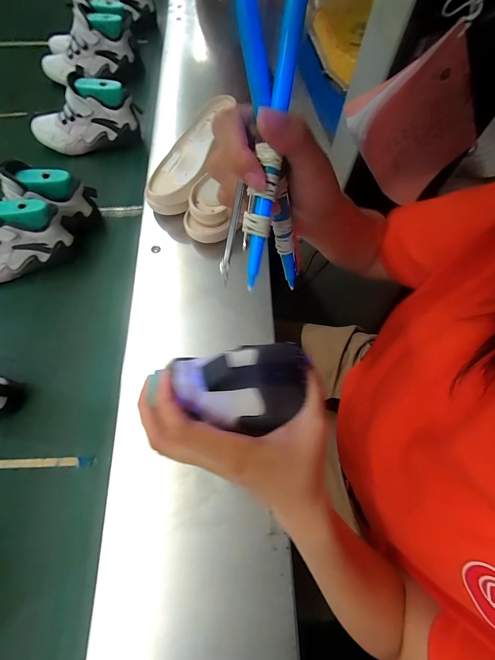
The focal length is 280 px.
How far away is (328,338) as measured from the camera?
1.787 ft

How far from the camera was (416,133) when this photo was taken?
358 millimetres

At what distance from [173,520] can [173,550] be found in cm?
3.2

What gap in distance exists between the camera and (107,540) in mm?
345

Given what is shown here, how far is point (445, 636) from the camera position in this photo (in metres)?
0.225

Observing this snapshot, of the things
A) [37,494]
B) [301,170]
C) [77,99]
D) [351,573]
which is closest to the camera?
[301,170]

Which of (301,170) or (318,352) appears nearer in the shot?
(301,170)

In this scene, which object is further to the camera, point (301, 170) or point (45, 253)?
point (45, 253)

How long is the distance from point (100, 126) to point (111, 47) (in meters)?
0.233

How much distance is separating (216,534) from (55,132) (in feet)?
2.615

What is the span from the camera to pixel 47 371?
0.475 m

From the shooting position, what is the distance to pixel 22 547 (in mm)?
383

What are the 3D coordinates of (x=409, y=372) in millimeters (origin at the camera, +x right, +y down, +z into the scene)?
(167, 44, 290)

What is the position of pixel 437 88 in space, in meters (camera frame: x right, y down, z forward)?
(0.214, -0.273, 0.317)

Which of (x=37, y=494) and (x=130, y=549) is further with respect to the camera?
(x=37, y=494)

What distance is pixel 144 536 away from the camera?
13.80 inches

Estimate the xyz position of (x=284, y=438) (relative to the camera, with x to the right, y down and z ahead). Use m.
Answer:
(0.026, 0.076, 0.195)

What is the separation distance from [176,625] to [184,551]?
70 millimetres

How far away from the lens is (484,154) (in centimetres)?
71.1

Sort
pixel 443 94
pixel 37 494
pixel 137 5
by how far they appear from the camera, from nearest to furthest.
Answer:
pixel 443 94 → pixel 37 494 → pixel 137 5

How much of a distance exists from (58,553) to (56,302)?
15.53 inches

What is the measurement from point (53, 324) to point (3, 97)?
1.099m

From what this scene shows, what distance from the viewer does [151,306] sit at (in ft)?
1.542
